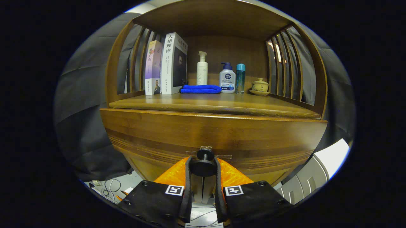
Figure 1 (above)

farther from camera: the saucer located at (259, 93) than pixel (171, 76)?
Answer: yes
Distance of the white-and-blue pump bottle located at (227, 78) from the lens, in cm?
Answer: 35.0
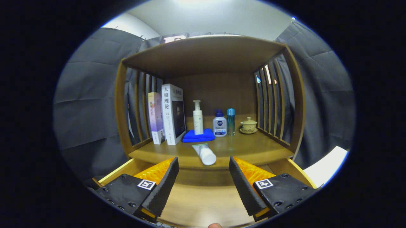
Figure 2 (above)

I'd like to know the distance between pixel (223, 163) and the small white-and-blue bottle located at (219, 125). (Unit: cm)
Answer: 23.7
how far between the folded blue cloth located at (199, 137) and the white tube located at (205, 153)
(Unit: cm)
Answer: 18.0
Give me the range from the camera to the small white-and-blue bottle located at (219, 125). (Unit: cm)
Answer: 45.1
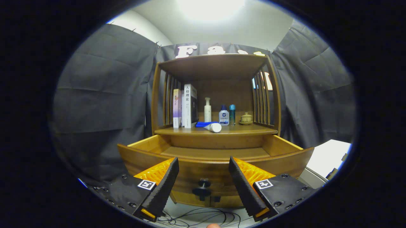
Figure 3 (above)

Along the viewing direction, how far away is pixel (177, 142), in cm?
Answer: 48.0
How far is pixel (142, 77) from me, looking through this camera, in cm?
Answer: 88.0
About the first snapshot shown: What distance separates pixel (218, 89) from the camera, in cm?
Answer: 33.2
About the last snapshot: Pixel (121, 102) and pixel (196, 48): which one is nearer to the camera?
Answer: pixel (121, 102)
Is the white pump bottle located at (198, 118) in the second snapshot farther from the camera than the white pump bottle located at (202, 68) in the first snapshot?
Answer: yes
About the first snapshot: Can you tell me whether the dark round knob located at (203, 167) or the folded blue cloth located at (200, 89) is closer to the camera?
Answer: dark round knob
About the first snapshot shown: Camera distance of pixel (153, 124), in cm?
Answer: 15.7
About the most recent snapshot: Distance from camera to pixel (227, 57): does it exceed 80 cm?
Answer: no
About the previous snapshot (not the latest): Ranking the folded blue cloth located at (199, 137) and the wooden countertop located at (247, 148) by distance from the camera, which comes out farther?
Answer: folded blue cloth
